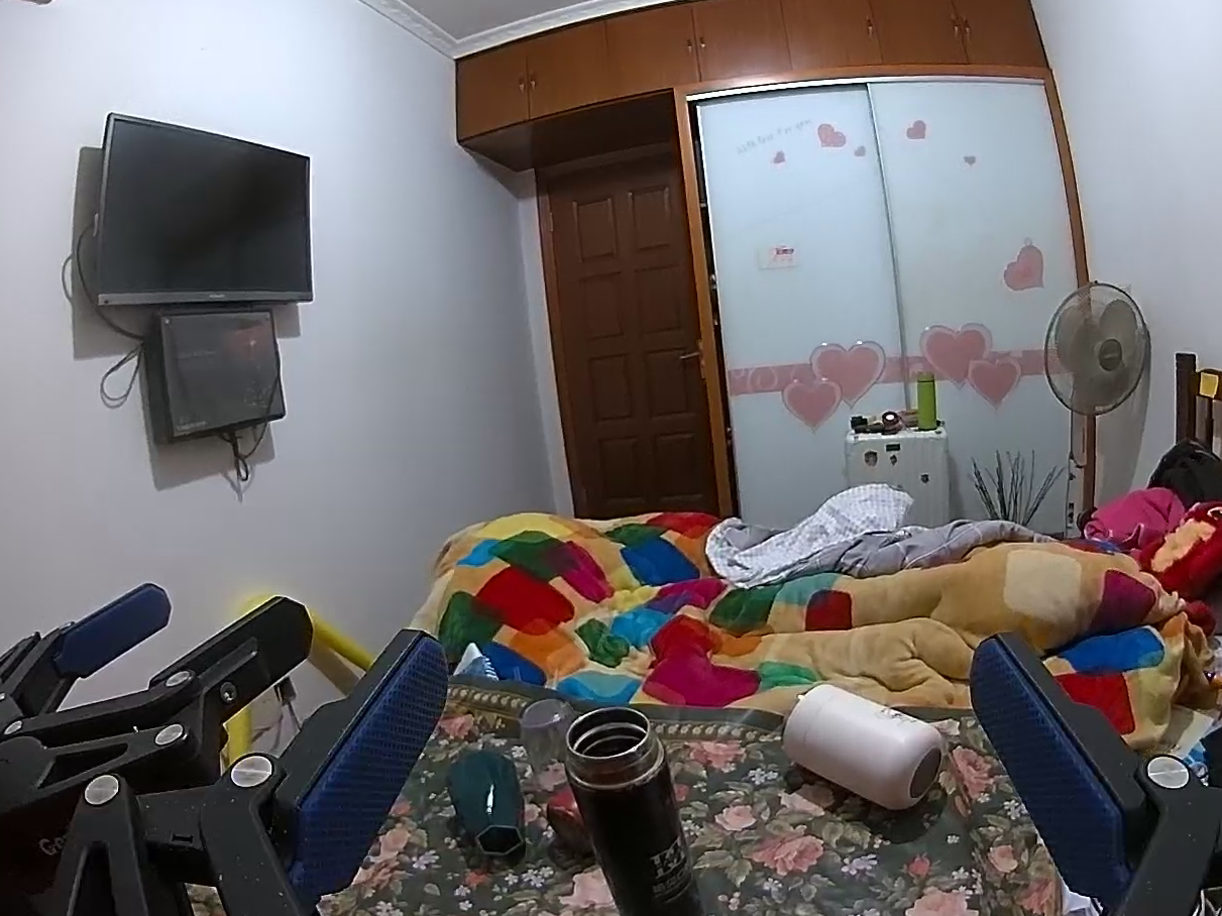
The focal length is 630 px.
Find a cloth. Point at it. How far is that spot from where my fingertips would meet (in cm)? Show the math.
Where the fingertips would meet: pixel (708, 636), depth: about 12.9 cm
Cloth: pixel (748, 555), depth: about 133.1 cm
Ahead = object depth - fingertip depth = 133.1 - 12.9 = 120.2 cm
Right of the fingertips: about 9.6 cm
Down from the fingertips: about 15.8 cm
Straight-line distance = sqrt(ahead^2 + right^2 + down^2) = sqrt(120.2^2 + 9.6^2 + 15.8^2) = 121.6 cm
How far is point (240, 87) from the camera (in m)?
1.14
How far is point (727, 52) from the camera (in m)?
2.15
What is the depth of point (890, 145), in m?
2.16
